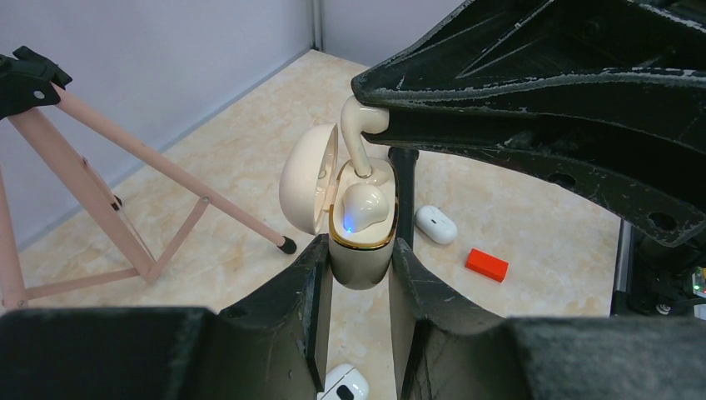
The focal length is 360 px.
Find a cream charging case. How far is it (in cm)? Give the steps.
Location: (312, 189)
Edges: (298, 142), (391, 255)
Apparent size = √((391 - 298)² + (255 - 142)²) = 146 px
Actual size ≈ 4.8 cm
Depth = focal length · actual size / apparent size = 360 · 4.8 / 146 = 11.8 cm
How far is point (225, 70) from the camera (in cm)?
71.4
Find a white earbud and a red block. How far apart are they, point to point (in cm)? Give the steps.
White earbud: at (366, 207), depth ≈ 11.3 cm
Red block: at (489, 266), depth ≈ 46.9 cm
Gap in the image plane ≈ 18.7 cm
Depth gap = 46.9 - 11.3 = 35.6 cm
Total distance = √(gap in the image plane² + depth gap²) = √(18.7² + 35.6²) = 40.2 cm
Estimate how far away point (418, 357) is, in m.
0.064
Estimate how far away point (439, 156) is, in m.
0.627
